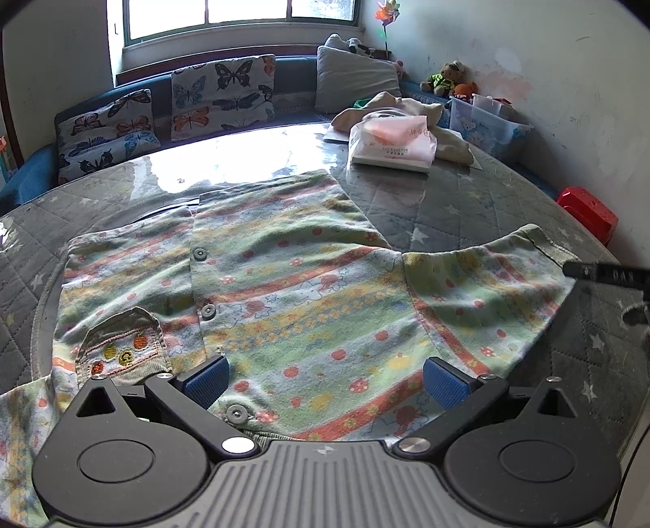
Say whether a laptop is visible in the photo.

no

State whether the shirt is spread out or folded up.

spread out

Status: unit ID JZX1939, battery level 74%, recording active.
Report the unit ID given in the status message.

JZX1939

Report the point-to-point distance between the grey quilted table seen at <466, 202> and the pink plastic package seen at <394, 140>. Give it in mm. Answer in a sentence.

I'd say 135 millimeters.

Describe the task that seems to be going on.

A robot seems to be handling a child's patterned shirt laid out on a quilted surface, perhaps to fold it.

